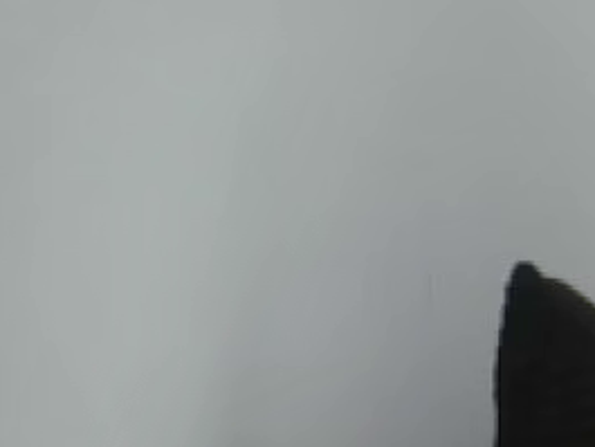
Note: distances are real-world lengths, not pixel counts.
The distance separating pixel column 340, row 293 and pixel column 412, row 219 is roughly four centimetres.
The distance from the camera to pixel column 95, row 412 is thirty-four centimetres.
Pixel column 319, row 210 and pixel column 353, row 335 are five centimetres apart.
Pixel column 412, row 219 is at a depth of thirty-seven centimetres.
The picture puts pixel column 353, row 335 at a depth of thirty-five centimetres.
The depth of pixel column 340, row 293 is thirty-six centimetres.
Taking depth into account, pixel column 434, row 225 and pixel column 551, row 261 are four centimetres apart.
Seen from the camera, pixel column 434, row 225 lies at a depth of thirty-seven centimetres.
